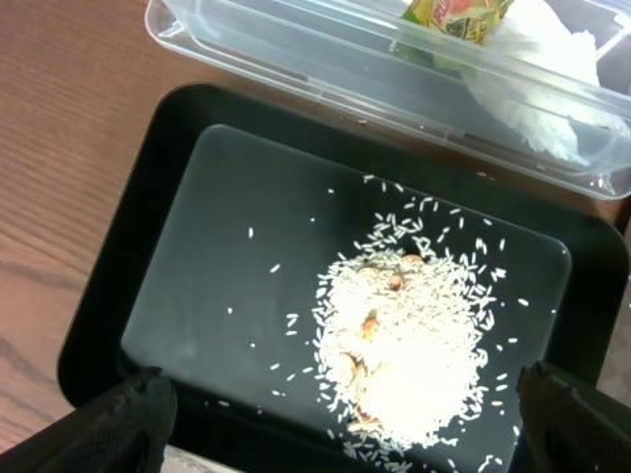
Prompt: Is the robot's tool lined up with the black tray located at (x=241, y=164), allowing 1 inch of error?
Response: Nope.

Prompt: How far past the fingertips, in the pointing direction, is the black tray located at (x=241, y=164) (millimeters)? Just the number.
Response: 189

